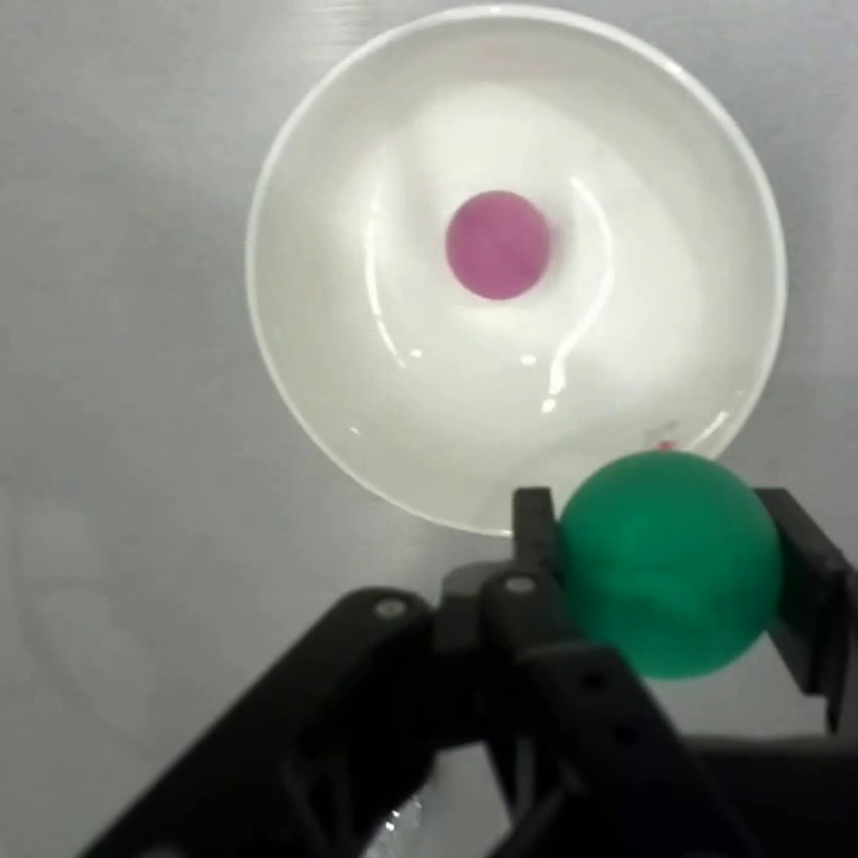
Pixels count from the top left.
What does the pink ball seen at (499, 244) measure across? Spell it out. four centimetres
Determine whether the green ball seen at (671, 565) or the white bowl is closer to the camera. the green ball
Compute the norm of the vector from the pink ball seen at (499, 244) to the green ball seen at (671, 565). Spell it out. twenty centimetres
